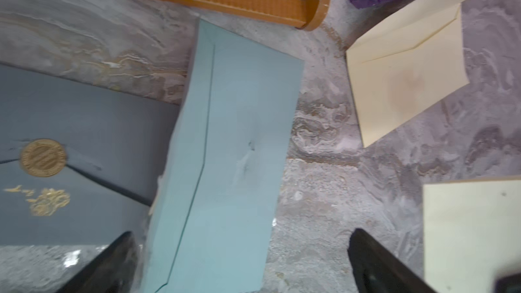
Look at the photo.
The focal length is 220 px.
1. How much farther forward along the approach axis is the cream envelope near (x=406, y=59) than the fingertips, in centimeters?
That'd be 21.4 cm.
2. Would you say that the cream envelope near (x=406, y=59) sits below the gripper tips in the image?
No.
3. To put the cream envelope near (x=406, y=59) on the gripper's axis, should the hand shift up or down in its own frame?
Move the gripper up.
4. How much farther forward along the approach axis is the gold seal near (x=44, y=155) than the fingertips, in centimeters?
That'd be 5.9 cm.
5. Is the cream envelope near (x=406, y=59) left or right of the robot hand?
The answer is right.
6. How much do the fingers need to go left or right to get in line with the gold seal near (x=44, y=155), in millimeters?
Looks like 136 mm to the left.
